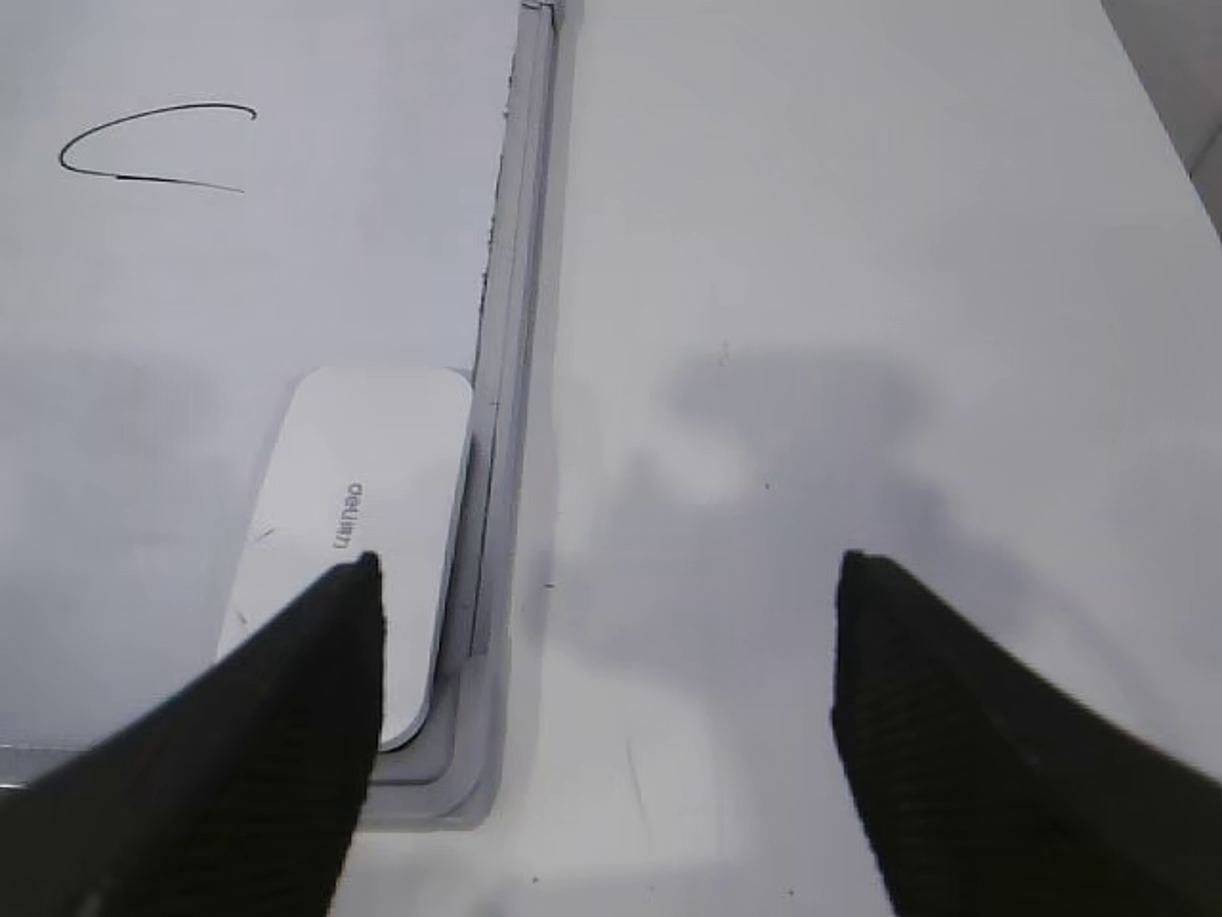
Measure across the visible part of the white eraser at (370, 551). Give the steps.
Real size ≈ 6.3 cm
Endpoints: (249, 531), (449, 565)
Size in the image = √((449 - 249)² + (565 - 531)²) = 203 px
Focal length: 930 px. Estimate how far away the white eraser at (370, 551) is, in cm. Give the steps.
Depth = focal length · real size / size in the image = 930 · 6.3 / 203 = 28.9 cm
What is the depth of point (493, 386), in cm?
36.2
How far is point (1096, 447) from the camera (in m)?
0.367
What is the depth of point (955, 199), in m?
0.442
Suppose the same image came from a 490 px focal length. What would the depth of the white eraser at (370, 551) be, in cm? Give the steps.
Depth = focal length · real size / size in the image = 490 · 6.3 / 203 = 15.2 cm
